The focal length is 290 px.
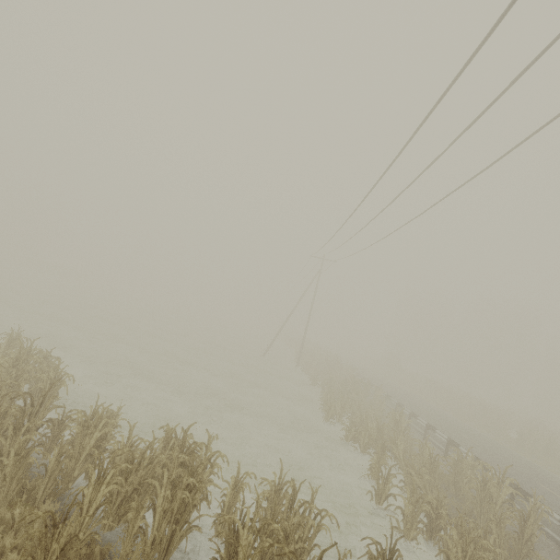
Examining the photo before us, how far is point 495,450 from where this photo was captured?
1809 cm

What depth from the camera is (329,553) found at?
7224 mm

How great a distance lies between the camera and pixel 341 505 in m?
9.68

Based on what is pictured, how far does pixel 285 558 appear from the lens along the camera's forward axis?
5.50 meters

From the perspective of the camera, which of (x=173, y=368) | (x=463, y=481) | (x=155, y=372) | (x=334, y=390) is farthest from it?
(x=334, y=390)

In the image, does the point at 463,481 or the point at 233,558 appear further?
the point at 463,481

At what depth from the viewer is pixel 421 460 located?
39.7 ft

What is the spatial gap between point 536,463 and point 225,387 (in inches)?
801

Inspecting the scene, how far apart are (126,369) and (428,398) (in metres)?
32.5

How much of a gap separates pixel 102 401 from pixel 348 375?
19993 mm

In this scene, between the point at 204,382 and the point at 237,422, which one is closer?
the point at 237,422

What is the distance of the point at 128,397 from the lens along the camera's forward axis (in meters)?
13.1

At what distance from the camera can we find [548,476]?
52.5 feet

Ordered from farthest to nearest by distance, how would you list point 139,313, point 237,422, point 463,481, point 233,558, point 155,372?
point 139,313
point 155,372
point 237,422
point 463,481
point 233,558

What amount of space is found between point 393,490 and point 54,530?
11703mm

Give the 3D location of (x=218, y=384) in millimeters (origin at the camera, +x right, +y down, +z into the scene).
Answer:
(-4001, 6852, 19055)

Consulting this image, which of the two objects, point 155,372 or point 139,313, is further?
point 139,313

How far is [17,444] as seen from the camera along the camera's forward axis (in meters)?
5.69

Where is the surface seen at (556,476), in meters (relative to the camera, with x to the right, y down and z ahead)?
(15.58, 11.14, 16.70)

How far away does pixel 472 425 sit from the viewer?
2495cm
